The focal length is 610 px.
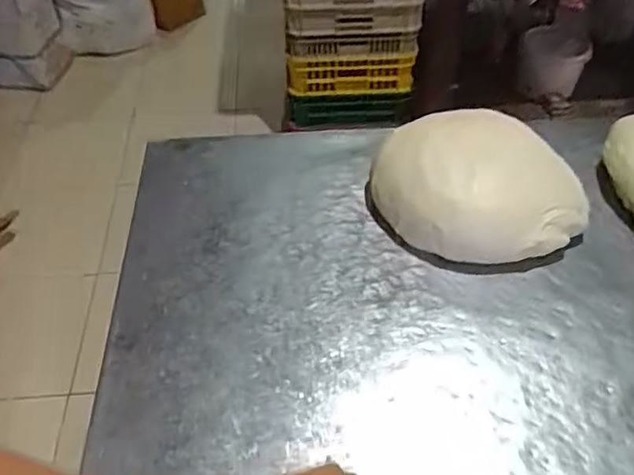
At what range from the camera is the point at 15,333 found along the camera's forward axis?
5.973 ft

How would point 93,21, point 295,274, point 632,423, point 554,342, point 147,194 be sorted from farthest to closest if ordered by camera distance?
point 93,21
point 147,194
point 295,274
point 554,342
point 632,423

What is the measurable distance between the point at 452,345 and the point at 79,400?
1137 millimetres

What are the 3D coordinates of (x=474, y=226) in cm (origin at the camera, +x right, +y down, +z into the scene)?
(18.1, -1.3, 70.0)

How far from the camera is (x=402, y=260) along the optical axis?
0.73 metres

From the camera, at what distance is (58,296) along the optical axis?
1.82m

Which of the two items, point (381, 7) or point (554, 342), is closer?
point (554, 342)

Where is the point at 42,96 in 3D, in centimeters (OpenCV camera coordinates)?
(-99.4, -51.1, 220.4)

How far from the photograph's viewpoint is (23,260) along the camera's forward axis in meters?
1.83

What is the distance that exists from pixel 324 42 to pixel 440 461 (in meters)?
1.45

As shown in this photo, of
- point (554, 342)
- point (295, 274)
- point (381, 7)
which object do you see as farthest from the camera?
point (381, 7)

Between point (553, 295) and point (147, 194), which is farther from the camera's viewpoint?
point (147, 194)

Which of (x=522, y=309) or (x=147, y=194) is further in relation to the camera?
(x=147, y=194)

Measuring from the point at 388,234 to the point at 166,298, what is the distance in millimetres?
281

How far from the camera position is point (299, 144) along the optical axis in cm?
89.1

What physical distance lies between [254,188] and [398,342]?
29.7 cm

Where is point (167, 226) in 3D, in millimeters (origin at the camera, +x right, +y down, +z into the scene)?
(-194, -14, 794)

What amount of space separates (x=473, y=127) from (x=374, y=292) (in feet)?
0.78

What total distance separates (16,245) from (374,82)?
1.19m

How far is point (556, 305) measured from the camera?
67.3 cm

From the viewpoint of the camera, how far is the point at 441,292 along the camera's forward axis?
2.277 ft

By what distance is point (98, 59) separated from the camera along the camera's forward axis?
2.36 m

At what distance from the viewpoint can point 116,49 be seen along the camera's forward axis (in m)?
2.36
